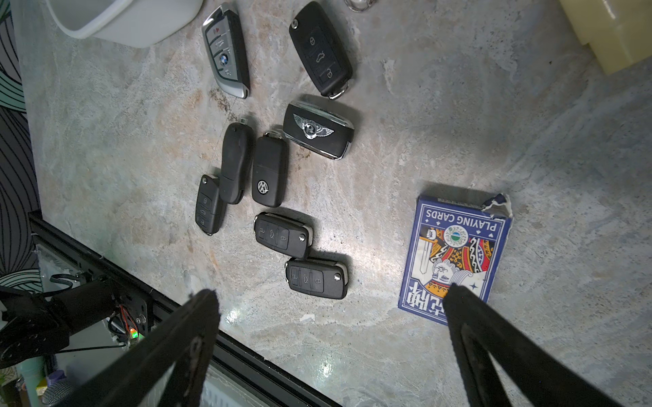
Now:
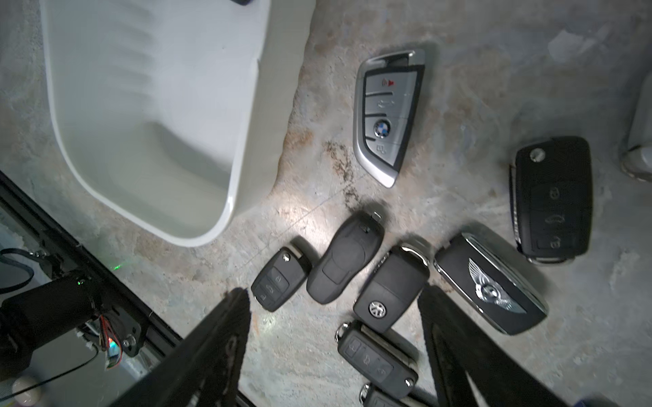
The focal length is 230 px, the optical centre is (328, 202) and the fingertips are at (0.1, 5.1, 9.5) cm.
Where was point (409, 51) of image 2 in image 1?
[220, 6]
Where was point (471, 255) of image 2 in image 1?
[294, 111]
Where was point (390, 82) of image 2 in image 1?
[217, 29]
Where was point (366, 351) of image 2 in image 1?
[269, 227]
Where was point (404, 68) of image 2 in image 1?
[221, 17]
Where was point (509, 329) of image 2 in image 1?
[336, 152]
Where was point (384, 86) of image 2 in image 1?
[215, 33]
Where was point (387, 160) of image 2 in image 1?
[233, 78]
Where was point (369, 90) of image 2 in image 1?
[209, 40]
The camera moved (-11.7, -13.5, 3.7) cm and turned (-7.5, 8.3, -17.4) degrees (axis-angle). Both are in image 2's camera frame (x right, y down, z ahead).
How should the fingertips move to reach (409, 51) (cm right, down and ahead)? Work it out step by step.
Same point in image 1: (220, 6)
Lens distortion: small
With the camera's turn undone = (220, 6) rotated by (7.5, -8.3, 17.4) degrees = (242, -106)
Shift in x = 242 − 409 = -167 px
Pixels from centre = 242 − 328 = -86 px
Depth = (focal length × move right − pixels from centre × move ahead) / shift = (230 × (-11.7) − (-86) × 3.7) / (-167) = (-2691 − (-318.2)) / (-167) = -2372.8 / (-167) = 14.2 cm
Right of the camera ≈ 5.0 cm
Down from the camera ≈ -8.7 cm
Offset = (right, down, depth) − fingertips = (5.0, -8.7, 14.2) − (0.1, 5.1, 9.5) = (4.9, -13.8, 4.7) cm
Between the fingers? no
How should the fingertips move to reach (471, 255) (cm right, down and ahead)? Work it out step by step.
Same point in image 1: (294, 111)
Lens distortion: small
With the camera's turn undone = (294, 111) rotated by (7.5, -8.3, 17.4) degrees = (293, 60)
Shift in y = 60 − 255 = -195 px
Pixels from centre = 60 − 202 = -142 px
Depth = (focal length × move down − pixels from centre × move ahead) / shift = (230 × (-13.5) − (-142) × 3.7) / (-195) = (-3105 − (-525.4)) / (-195) = -2579.6 / (-195) = 13.2 cm
Right of the camera = (x − centre x) × depth / focal length = (471 − 328) × 13.2 / 230 = 8.2 cm
Down from the camera = (y − centre y) × depth / focal length = (255 − 202) × 13.2 / 230 = 3.0 cm
Offset = (right, down, depth) − fingertips = (8.2, 3.0, 13.2) − (0.1, 5.1, 9.5) = (8.1, -2.1, 3.7) cm
Between the fingers? no
